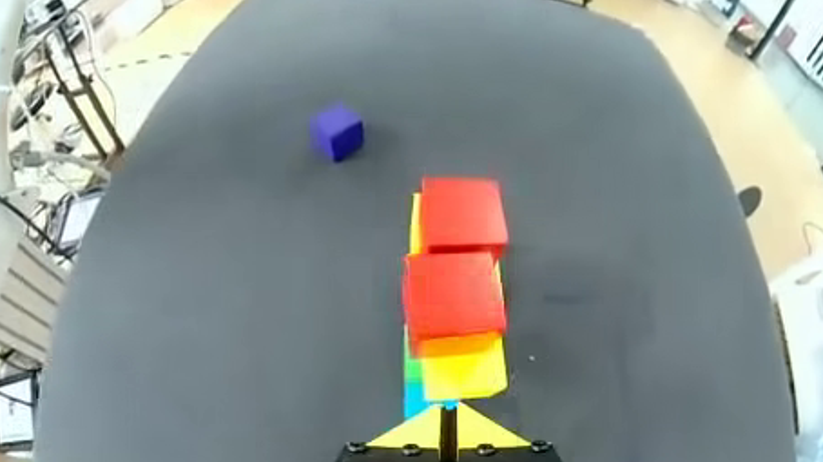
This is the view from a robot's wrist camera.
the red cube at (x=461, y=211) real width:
3.0 cm.
